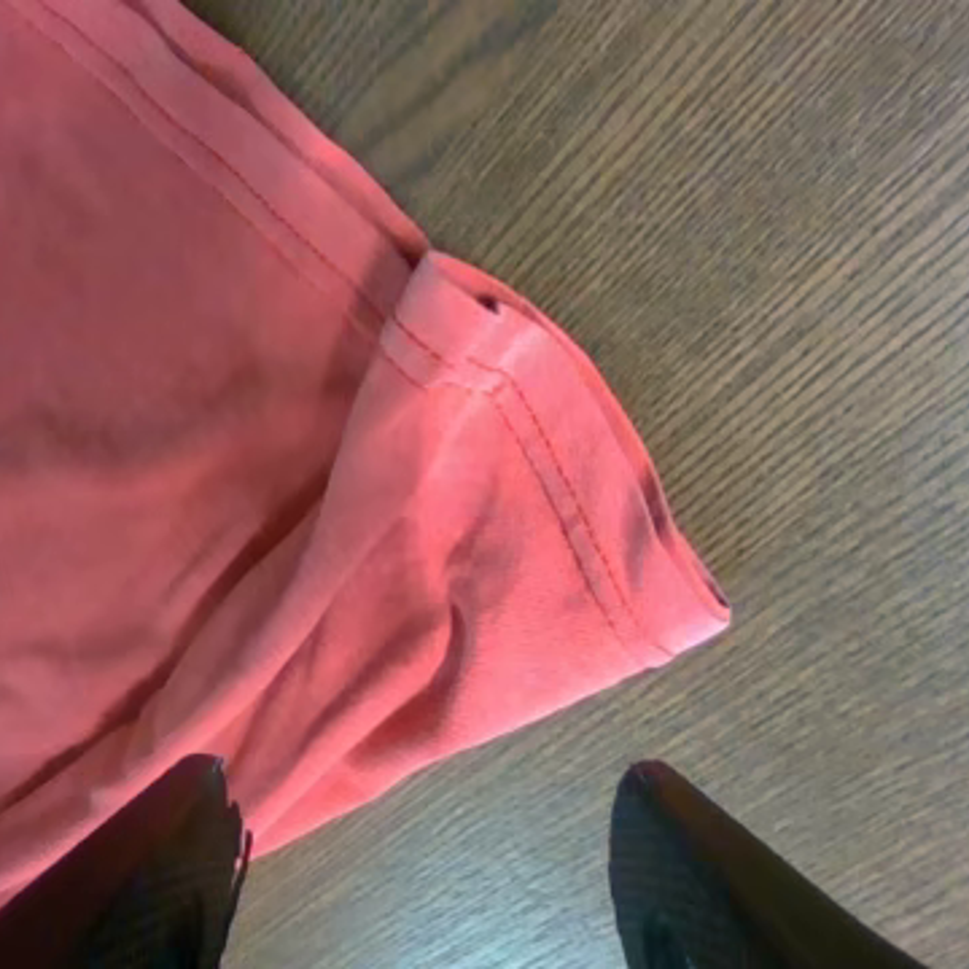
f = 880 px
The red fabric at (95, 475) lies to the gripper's left.
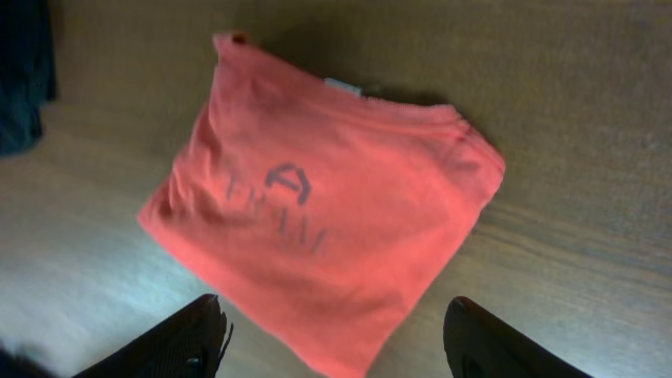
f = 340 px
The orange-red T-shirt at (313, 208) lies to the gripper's left.
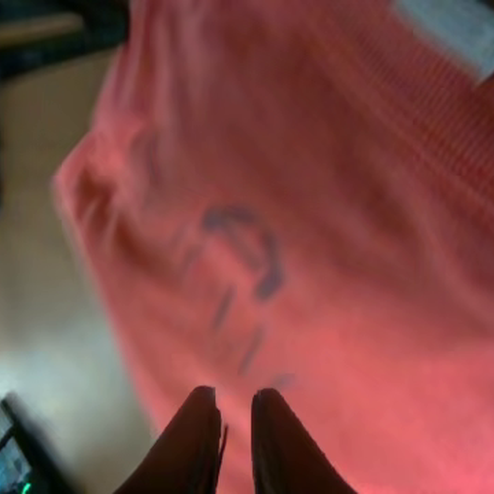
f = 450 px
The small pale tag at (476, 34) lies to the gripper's right.
